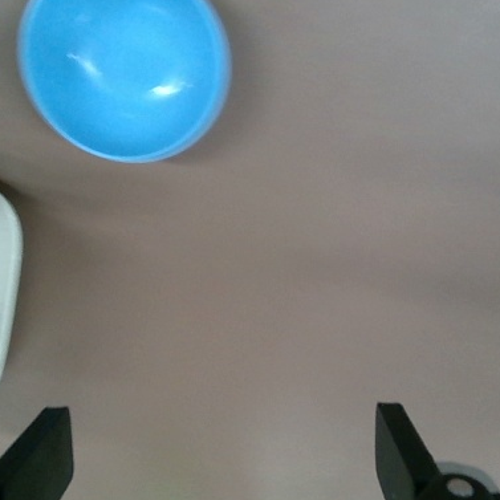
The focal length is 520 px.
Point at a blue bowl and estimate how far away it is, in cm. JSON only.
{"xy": [126, 56], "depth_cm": 38.7}
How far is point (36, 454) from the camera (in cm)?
12.6
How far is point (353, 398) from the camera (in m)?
0.532
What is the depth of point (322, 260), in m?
0.470
